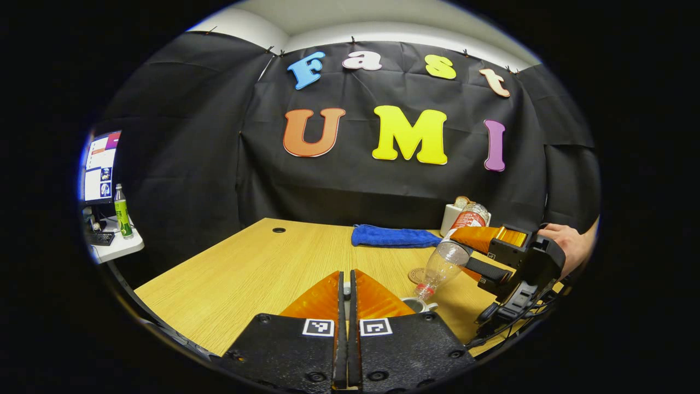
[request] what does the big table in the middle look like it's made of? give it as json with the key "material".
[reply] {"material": "wood"}
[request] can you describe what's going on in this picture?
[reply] a fisheye view shows two grippers with orange fingers over a wooden table, one of them by a clear plastic bottle, with colorful letters spelling "fast umi" on a black backdrop.
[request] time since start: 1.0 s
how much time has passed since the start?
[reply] 1.0 s
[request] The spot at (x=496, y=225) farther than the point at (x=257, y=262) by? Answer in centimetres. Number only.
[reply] 20.4
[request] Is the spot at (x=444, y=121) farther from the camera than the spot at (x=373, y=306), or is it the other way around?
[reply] spot at (x=444, y=121)
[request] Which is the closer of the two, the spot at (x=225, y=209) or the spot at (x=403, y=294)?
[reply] spot at (x=403, y=294)
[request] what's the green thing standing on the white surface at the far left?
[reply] it's a green bottle.
